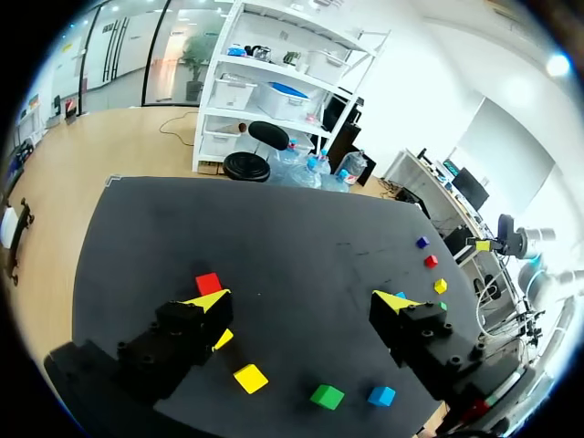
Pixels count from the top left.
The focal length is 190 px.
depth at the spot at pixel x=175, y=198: 0.3 metres
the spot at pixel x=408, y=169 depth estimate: 2.7 metres
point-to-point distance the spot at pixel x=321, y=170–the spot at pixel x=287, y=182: 0.3 metres
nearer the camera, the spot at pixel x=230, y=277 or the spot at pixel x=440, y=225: the spot at pixel x=230, y=277
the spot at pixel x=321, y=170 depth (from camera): 1.4 metres
